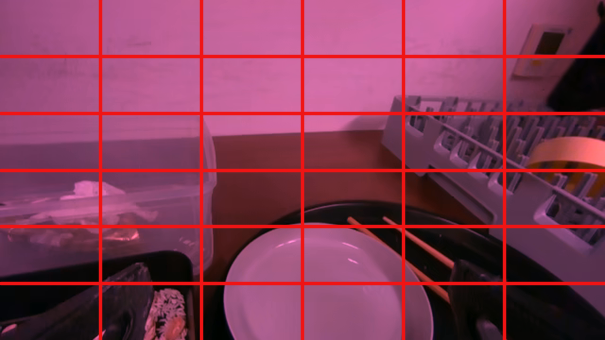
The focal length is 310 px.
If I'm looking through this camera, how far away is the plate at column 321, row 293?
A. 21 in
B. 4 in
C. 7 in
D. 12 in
D
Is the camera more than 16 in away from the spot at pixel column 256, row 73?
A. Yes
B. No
A
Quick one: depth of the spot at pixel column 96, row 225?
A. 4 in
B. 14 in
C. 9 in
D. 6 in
C
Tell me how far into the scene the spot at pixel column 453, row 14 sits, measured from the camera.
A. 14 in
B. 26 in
B
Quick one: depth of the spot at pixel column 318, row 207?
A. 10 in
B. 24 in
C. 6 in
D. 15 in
D
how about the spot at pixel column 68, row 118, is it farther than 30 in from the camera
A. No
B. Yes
A
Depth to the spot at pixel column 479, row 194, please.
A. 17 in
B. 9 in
A
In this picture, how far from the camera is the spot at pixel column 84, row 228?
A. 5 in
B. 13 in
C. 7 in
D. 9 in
D
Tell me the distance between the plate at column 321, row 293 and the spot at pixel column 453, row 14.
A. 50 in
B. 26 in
B
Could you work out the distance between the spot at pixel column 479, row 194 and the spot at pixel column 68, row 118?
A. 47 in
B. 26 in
B
